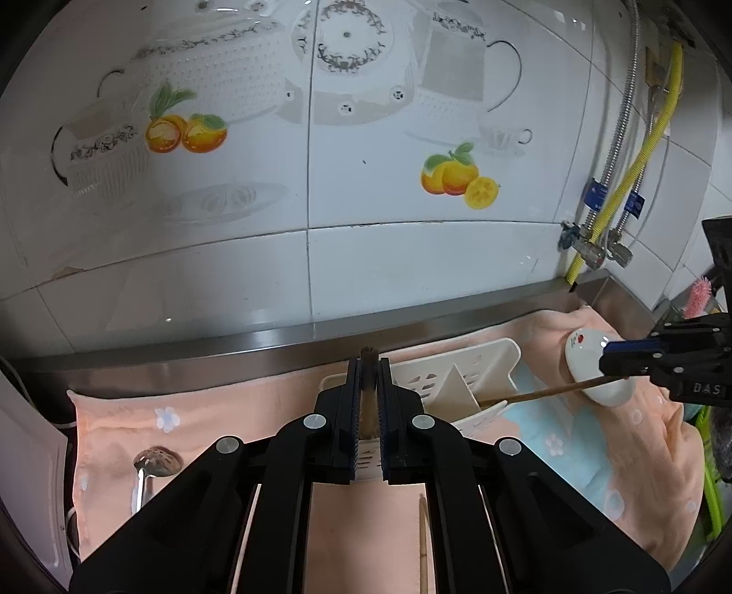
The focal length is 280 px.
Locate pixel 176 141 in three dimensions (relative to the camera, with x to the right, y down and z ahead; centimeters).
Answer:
(-13.8, -11.0, 14.5)

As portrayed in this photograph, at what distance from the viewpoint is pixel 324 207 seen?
22.3 cm

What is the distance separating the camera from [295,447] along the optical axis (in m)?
0.062

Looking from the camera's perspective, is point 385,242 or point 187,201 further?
point 385,242

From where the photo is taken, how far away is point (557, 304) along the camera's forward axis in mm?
429

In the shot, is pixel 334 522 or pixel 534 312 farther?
pixel 534 312

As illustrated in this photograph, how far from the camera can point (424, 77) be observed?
171mm

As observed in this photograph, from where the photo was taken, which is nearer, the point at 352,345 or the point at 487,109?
the point at 487,109

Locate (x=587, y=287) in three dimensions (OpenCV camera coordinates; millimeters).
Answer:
(446, -16, 448)

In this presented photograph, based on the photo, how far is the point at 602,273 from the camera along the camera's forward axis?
46.2 centimetres

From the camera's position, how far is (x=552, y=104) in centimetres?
20.8

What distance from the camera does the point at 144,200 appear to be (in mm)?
160

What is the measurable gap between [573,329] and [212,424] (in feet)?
2.010

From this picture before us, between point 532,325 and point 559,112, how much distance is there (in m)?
0.334

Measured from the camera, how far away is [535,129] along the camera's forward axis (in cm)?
22.7

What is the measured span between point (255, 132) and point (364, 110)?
0.268 ft

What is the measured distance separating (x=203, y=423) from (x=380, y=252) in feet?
0.942

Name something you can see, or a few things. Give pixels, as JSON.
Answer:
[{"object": "wooden chopstick", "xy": [368, 389]}]
